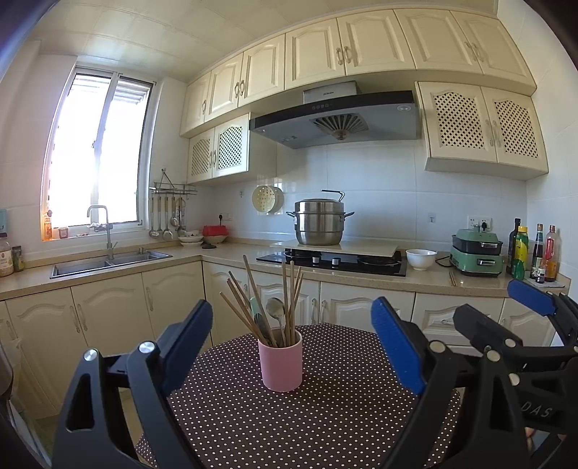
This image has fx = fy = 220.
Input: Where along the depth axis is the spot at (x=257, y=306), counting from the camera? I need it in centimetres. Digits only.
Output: 40.6
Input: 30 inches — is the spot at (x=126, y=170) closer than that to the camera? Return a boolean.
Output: false
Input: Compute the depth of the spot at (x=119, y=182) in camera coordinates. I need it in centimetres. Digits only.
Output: 134.7
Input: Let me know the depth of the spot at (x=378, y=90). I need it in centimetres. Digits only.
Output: 99.7
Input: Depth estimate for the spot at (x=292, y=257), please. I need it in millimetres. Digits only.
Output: 1270
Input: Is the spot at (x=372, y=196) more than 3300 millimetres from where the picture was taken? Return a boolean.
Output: false
